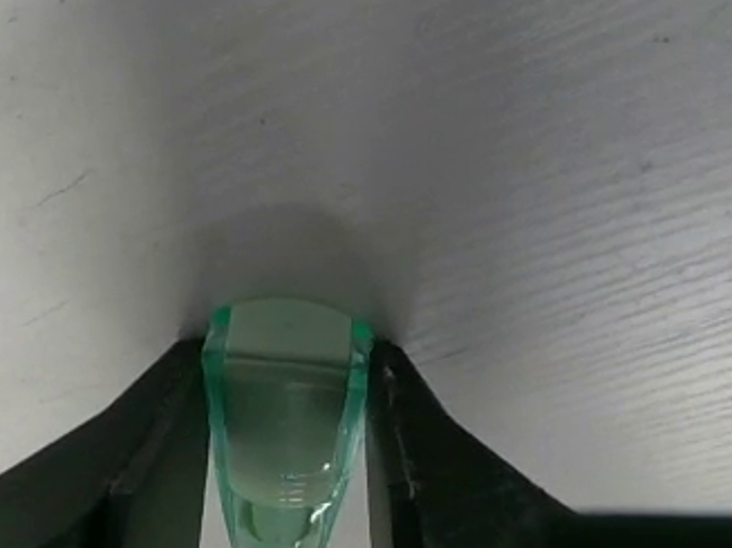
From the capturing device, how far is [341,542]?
20.7 cm

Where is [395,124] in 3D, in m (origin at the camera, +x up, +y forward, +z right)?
(0.019, 0.110, 0.004)

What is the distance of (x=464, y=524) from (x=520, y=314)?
2.69 inches

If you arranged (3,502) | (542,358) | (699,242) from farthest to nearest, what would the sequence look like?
(542,358) > (699,242) > (3,502)

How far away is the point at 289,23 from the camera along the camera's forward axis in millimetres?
99

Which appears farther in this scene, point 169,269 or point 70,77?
point 169,269

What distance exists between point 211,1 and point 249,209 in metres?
0.033

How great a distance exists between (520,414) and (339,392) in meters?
0.044

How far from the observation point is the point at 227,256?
129mm

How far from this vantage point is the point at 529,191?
0.119m

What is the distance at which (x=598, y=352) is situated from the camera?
148 mm

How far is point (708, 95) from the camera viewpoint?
10.7 cm

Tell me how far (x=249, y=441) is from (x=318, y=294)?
0.093 feet

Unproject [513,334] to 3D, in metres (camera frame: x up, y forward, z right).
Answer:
(-0.010, 0.144, 0.024)

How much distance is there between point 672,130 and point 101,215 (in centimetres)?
7.7

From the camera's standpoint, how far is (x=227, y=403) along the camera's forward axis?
0.137 m

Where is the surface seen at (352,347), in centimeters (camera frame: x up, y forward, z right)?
(-1.1, 13.5, -0.2)

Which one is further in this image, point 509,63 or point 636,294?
point 636,294

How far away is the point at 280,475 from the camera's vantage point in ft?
0.495

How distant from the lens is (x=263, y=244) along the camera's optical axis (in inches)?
5.00

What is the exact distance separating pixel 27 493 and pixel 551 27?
0.074 metres

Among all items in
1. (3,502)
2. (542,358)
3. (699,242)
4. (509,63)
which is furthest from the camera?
(542,358)

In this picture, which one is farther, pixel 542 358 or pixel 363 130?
pixel 542 358
